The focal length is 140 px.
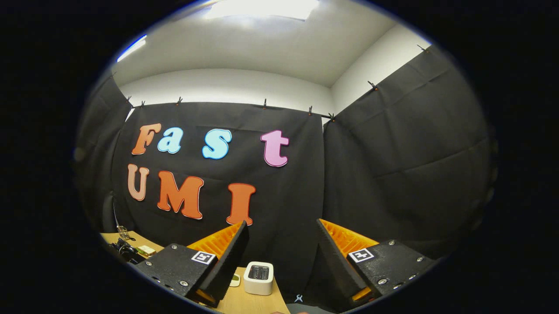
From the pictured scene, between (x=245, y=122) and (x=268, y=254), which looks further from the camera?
(x=245, y=122)

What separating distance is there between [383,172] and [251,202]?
0.68 m

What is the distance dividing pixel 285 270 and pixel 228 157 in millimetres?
831

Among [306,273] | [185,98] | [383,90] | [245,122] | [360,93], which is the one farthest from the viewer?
[185,98]

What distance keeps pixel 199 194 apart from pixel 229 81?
67.26 inches

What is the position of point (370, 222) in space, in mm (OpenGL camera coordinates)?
(415, -260, -495)

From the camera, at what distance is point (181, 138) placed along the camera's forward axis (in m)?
0.77

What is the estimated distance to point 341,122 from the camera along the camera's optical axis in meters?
0.86

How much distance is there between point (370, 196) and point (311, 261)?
1.701 feet

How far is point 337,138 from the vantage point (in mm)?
866

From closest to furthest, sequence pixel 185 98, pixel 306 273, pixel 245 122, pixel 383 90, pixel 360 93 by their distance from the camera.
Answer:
1. pixel 383 90
2. pixel 306 273
3. pixel 245 122
4. pixel 360 93
5. pixel 185 98

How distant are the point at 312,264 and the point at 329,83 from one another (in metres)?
2.40

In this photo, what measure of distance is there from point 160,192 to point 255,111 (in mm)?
876

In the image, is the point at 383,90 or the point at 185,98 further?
the point at 185,98

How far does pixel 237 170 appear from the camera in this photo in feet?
2.53

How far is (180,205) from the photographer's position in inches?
26.79

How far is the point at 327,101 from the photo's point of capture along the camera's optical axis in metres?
1.61

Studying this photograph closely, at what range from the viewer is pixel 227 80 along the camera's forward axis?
149.6 cm

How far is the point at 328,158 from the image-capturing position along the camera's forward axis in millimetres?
903

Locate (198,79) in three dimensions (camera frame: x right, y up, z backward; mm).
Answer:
(-1092, 1459, -1400)

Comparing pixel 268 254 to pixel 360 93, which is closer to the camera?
pixel 268 254

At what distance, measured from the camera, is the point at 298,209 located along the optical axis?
0.74 meters

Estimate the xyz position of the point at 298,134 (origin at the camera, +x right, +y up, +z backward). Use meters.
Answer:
(0.139, 0.259, -0.885)
